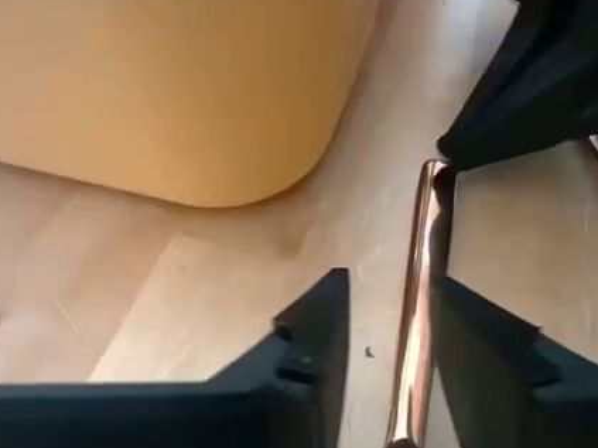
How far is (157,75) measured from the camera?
0.113 metres

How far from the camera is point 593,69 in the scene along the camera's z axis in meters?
0.136

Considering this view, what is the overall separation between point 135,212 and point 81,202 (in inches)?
0.86

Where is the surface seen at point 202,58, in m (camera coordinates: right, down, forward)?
(-0.022, -0.038, 0.108)

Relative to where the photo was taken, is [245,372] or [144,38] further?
[144,38]

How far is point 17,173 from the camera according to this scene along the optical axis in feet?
0.641

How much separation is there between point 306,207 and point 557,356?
0.402 ft

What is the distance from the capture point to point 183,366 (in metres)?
0.146

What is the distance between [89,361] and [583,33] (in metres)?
0.185

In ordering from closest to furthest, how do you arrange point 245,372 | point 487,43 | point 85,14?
point 245,372 < point 85,14 < point 487,43

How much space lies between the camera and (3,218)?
0.183m

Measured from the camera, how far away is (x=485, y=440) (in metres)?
0.071

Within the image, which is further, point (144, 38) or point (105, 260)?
point (105, 260)

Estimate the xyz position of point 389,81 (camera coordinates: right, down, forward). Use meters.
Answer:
(0.044, -0.069, 0.217)

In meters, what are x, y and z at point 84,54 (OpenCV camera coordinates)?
(-0.050, -0.040, 0.114)

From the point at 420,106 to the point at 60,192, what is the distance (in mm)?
155

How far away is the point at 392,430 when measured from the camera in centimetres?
13.0

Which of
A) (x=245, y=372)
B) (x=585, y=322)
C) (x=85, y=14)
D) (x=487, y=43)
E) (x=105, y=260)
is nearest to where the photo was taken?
(x=245, y=372)

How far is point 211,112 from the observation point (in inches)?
4.96

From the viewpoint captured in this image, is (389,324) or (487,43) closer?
(389,324)

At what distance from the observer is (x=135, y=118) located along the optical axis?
13.1cm

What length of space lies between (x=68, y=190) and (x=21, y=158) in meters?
0.019

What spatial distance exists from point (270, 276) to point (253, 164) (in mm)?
39
